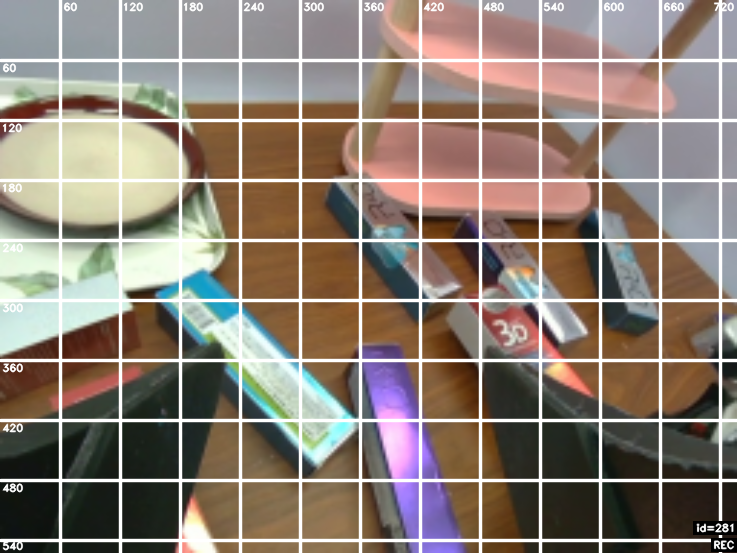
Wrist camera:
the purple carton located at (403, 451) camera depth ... 0.33 meters.
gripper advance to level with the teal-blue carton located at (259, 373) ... 0.10 meters.
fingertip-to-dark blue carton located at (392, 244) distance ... 0.33 meters.
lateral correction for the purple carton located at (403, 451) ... Right: 0.03 meters.
